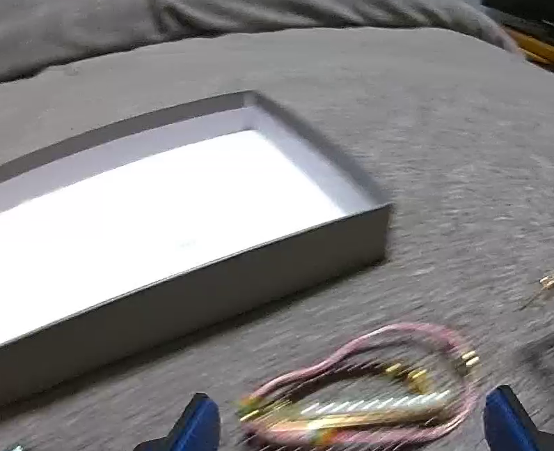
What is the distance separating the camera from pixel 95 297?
21.0 cm

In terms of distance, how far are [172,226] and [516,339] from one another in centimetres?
19.8

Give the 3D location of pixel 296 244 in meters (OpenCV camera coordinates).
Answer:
(0.008, 0.008, 0.184)

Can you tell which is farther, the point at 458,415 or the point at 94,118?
the point at 94,118

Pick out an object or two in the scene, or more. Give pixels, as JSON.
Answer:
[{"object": "pink cord necklace", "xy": [367, 392]}]

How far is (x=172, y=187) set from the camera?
11.34 inches

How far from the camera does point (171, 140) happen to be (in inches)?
12.95

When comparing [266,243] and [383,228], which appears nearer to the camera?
[266,243]

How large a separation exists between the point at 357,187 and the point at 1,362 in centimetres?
19.7

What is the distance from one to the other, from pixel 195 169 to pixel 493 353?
0.23 m

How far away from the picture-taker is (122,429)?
148 mm

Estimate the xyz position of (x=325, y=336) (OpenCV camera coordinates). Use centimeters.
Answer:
(2.1, 4.8, 18.1)

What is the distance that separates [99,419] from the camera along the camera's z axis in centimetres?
15.1

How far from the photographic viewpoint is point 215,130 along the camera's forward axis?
340 mm

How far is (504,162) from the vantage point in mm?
317

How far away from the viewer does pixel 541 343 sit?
0.544ft

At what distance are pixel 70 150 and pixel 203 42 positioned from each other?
0.43 m

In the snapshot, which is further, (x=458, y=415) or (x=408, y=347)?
(x=408, y=347)
